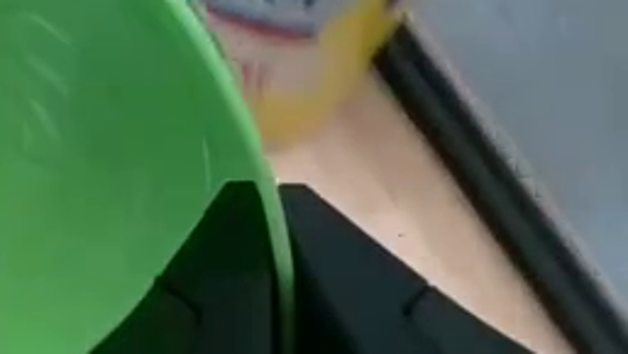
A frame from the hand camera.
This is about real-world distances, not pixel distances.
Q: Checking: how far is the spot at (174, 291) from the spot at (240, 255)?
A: About 1.1 cm, straight-line.
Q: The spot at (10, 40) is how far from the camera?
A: Its depth is about 12.9 cm.
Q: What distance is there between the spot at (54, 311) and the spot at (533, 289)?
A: Approximately 26.7 cm.
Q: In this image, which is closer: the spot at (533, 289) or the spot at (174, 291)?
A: The spot at (174, 291) is closer.
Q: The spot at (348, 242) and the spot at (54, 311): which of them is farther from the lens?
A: It would be the spot at (54, 311).
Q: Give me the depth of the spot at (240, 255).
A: About 8.2 cm.
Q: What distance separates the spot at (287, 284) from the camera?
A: About 8.7 cm.
